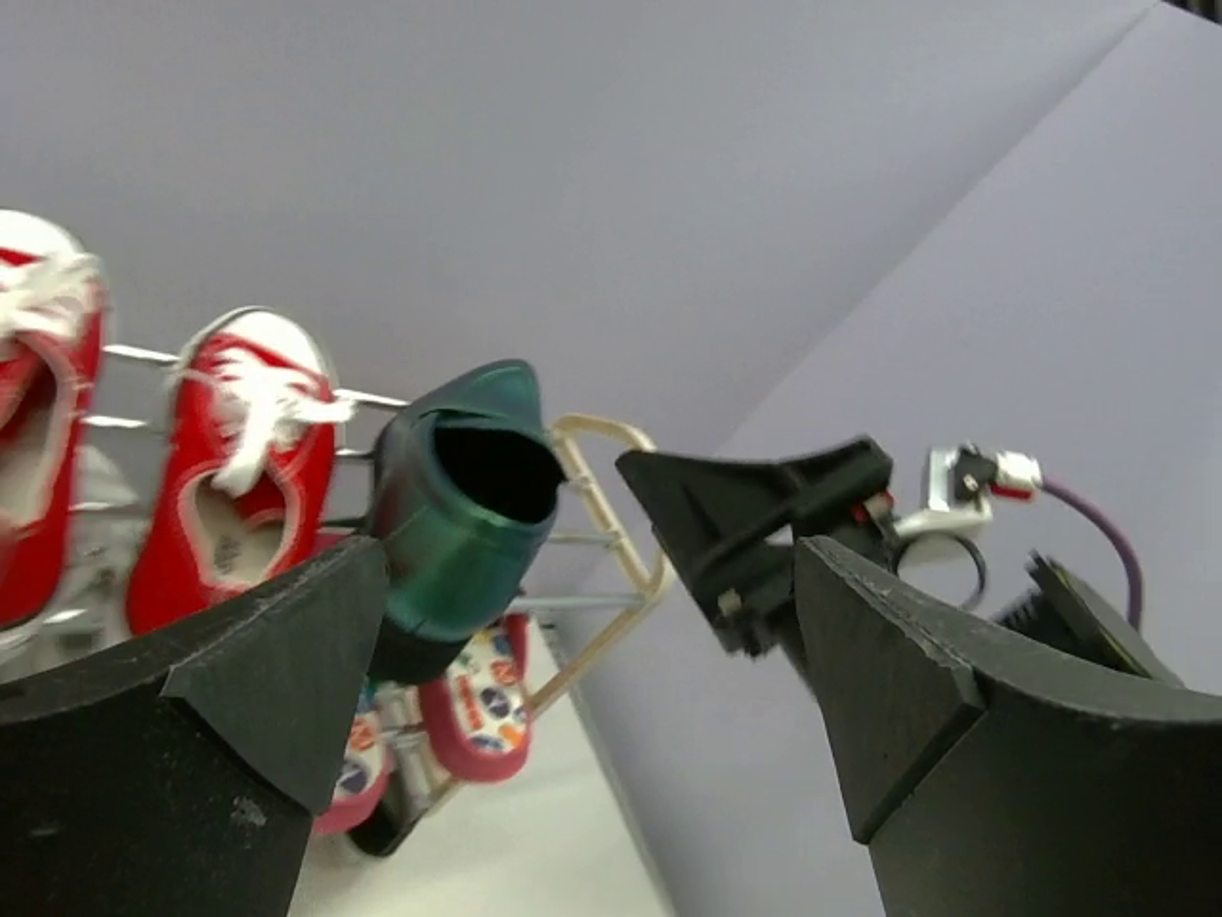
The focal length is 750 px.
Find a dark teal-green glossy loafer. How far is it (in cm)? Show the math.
Position in the image: (472, 520)
Opposite edges: (365, 525), (554, 518)
Size in pixels = √((554 - 365)² + (525 - 518)²) = 189 px
True size ≈ 9.1 cm
Distance = focal length × true size / size in pixels = 750 × 9.1 / 189 = 36.1 cm
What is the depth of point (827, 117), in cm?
61.3
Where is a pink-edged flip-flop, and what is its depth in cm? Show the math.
Position in the image: (472, 711)
Opposite edges: (419, 702), (525, 697)
Size in pixels = √((525 - 419)² + (702 - 697)²) = 106 px
True size ≈ 8.2 cm
Distance = focal length × true size / size in pixels = 750 × 8.2 / 106 = 58.0 cm
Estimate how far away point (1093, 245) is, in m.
0.668
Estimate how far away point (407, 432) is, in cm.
36.2
